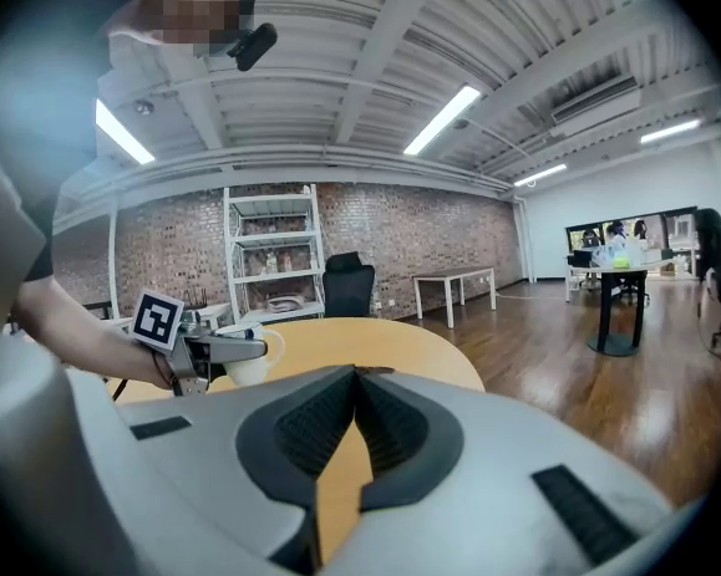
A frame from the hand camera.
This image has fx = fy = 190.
Of the cup at pixel (249,373) and the spot at pixel (219,185), the more distant from the viewpoint is the spot at pixel (219,185).
The camera is separated from the spot at pixel (299,222) by 2.3 meters.
Between the spot at pixel (420,261) and the spot at pixel (356,173), the one lying at greater depth is the spot at pixel (420,261).
The camera is separated from the spot at pixel (487,200) by 3.7 meters.
The spot at pixel (359,290) lies at roughly 1.5 meters from the camera.
The actual distance between the spot at pixel (359,290) and the spot at pixel (420,261) is close to 1.9 meters.
